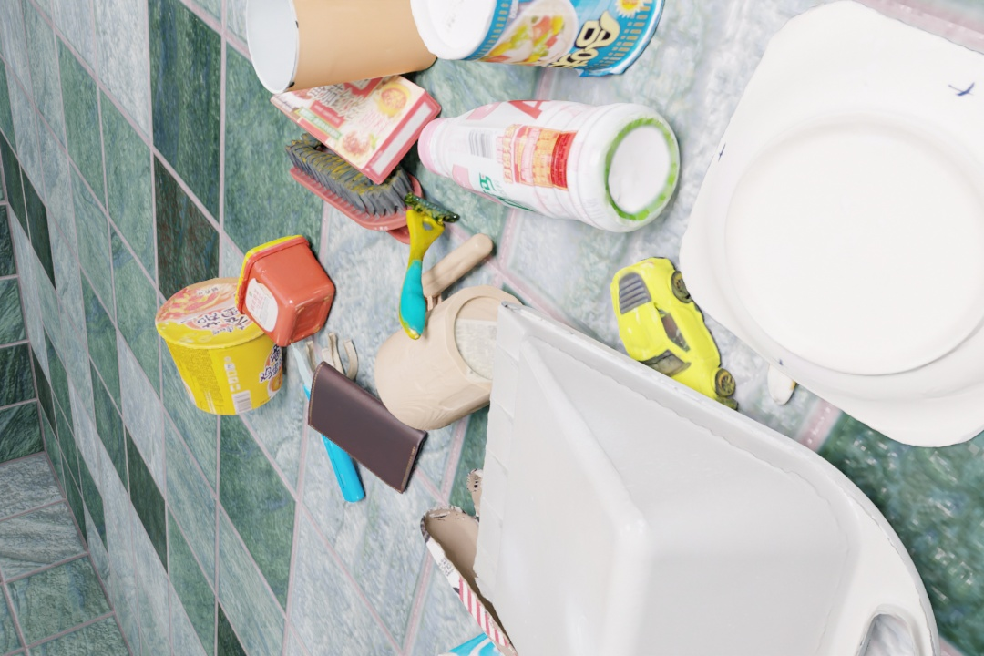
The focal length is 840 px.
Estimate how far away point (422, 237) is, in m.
0.580
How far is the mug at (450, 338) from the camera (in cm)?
61.5
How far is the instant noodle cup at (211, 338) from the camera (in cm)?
94.7
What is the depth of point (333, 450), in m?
0.843
